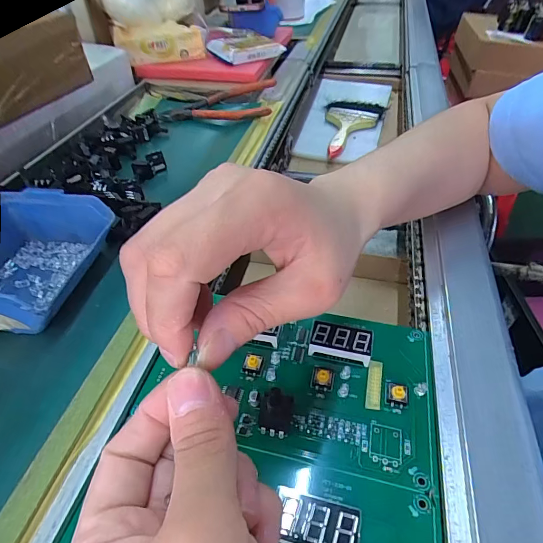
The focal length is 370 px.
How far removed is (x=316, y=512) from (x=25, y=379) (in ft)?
0.597

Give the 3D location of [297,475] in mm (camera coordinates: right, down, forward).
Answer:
(13, 104, 189)

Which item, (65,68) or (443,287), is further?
(65,68)

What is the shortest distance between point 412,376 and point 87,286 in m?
0.238

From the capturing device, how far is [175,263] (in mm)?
116

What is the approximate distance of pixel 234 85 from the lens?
0.549 metres

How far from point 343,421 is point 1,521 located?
0.554ft

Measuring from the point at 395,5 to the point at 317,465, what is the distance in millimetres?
2286

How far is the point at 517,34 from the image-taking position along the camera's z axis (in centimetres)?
103.3

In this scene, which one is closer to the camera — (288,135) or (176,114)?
(176,114)

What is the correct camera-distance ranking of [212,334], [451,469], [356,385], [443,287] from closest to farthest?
[212,334] → [451,469] → [356,385] → [443,287]

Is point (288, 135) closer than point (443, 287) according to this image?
No

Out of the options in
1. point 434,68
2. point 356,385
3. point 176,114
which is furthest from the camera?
point 434,68

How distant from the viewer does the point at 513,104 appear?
26.0 centimetres

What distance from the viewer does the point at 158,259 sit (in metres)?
0.117

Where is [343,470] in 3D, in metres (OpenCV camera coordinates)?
(0.037, 0.102, 0.191)

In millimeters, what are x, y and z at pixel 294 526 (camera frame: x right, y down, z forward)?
(10, 113, 164)

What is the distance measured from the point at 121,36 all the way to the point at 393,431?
2.146 ft

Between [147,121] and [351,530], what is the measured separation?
463 mm

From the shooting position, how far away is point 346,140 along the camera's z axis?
2.133 feet

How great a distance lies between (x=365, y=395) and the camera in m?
0.219

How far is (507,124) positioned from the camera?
0.852 ft

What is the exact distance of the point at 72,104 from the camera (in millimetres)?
485
